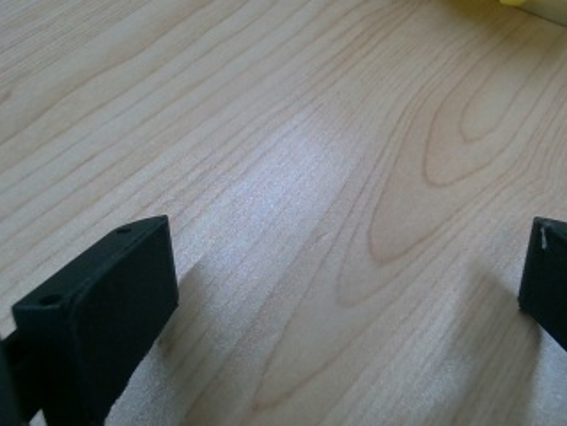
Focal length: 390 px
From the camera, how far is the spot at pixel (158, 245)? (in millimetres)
80mm
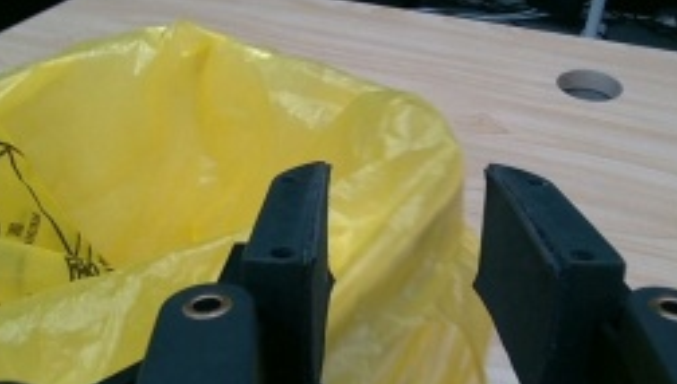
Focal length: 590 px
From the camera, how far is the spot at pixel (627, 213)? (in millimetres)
341mm
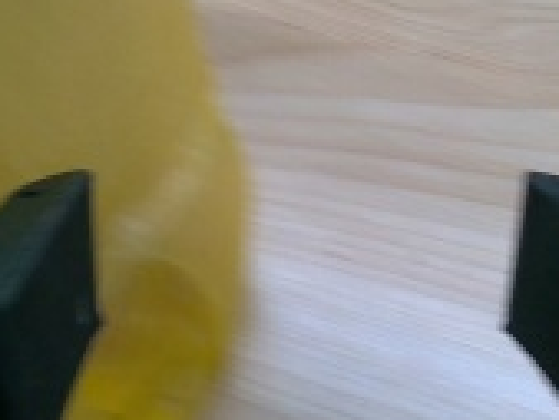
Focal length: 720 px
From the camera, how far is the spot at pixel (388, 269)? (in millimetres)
187mm
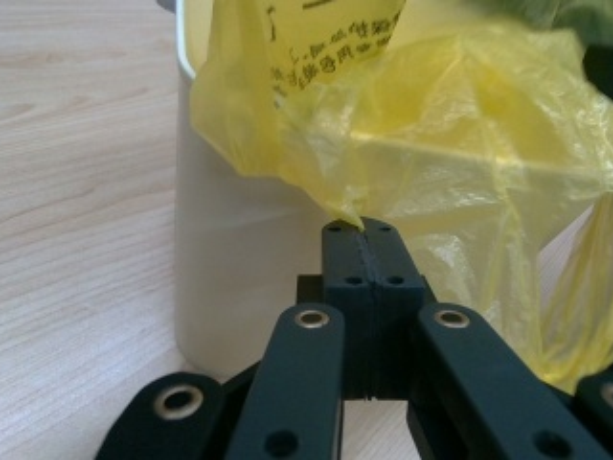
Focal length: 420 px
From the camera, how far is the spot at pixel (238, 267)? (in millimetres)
150mm
